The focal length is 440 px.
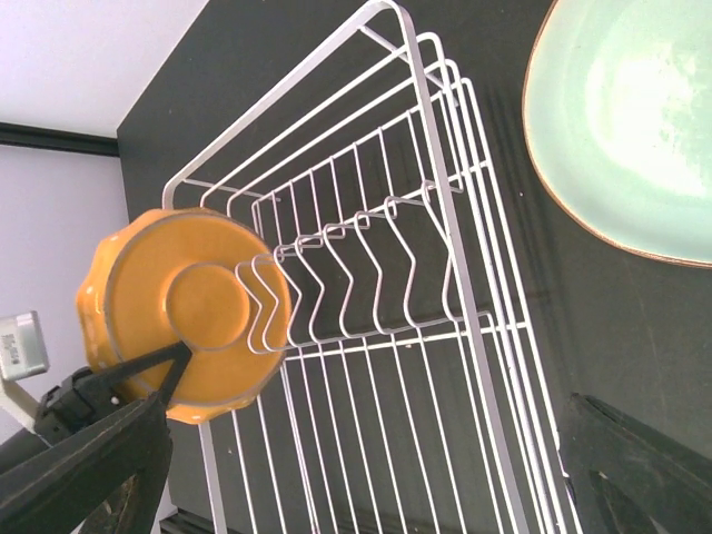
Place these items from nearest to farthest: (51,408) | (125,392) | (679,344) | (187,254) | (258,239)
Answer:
(679,344), (51,408), (125,392), (187,254), (258,239)

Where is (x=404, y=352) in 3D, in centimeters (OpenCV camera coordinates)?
(4.5, 7.2, 37.5)

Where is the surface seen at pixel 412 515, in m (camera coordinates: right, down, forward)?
(0.053, 0.217, 0.380)

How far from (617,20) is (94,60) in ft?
2.256

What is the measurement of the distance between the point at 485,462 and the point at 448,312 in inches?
4.58

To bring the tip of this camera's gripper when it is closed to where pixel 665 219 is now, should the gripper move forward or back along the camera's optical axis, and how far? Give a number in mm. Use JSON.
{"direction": "forward", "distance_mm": 135}

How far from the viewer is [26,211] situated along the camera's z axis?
2.492 feet

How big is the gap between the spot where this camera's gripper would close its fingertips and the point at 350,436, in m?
0.358

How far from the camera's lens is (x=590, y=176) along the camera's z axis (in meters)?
0.253

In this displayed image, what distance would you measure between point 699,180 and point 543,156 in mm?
79

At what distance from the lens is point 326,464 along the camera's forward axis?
17.95 inches

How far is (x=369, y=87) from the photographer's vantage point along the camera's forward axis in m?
0.382

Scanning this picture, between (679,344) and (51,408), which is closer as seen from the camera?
(679,344)

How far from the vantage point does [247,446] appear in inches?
22.24

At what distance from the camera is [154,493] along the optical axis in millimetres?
88

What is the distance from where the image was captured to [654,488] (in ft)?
0.212

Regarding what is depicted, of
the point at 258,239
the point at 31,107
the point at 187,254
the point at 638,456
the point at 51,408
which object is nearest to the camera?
the point at 638,456

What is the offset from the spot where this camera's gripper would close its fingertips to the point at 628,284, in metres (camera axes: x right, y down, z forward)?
(0.161, -0.024, 0.159)

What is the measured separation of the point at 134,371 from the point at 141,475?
0.269 m

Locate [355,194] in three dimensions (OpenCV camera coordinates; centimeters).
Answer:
(0.4, -6.9, 40.4)

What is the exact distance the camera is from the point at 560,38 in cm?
25.5

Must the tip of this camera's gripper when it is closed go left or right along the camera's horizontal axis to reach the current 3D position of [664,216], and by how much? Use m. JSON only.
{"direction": "right", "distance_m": 0.165}

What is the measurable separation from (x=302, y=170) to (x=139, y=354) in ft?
0.766

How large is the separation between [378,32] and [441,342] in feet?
0.876

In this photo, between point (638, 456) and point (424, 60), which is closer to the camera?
point (638, 456)

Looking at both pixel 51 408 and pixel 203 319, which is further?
pixel 203 319

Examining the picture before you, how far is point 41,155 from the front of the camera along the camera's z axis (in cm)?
79.5
